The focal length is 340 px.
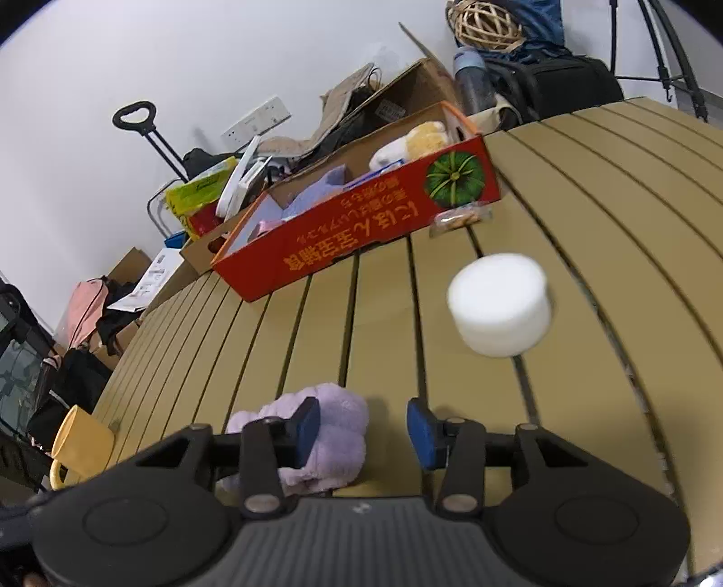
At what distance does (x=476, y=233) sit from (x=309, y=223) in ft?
0.529

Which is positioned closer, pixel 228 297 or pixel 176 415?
pixel 176 415

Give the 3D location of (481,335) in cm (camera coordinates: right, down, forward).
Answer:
(6.6, 0.5, 18.2)

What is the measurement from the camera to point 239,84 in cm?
83.8

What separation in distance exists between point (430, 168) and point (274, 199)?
343 mm

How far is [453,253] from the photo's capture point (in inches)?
10.68

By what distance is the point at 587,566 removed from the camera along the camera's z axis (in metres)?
0.033

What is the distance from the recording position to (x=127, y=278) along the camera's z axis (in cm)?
141.3

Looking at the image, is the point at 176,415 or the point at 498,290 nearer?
the point at 498,290

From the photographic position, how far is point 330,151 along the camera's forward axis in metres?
0.530

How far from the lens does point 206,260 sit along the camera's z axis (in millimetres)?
610

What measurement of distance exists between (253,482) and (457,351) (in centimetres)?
16.5

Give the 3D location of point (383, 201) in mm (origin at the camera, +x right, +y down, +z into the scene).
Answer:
(19, -118, 302)

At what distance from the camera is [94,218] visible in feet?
3.933

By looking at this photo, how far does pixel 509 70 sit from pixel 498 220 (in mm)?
361

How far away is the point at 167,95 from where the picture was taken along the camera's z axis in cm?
83.9

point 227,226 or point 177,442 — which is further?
point 227,226
